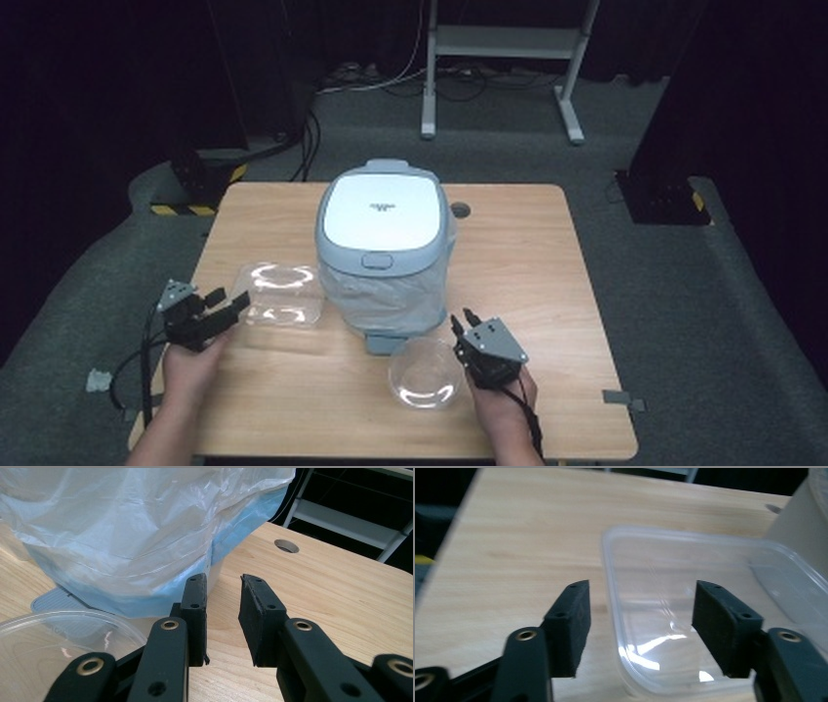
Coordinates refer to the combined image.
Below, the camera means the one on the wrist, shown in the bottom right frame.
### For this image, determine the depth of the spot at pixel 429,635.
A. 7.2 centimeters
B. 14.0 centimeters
B.

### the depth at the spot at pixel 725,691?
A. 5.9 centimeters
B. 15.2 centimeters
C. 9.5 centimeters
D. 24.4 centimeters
B.

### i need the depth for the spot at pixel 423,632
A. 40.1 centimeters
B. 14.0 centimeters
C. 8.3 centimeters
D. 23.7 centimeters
B.

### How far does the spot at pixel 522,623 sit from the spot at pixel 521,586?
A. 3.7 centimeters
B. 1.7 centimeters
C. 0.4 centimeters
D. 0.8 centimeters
A.

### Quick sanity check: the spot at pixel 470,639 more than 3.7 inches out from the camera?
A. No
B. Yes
B.

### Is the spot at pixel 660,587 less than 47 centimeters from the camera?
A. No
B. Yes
B.

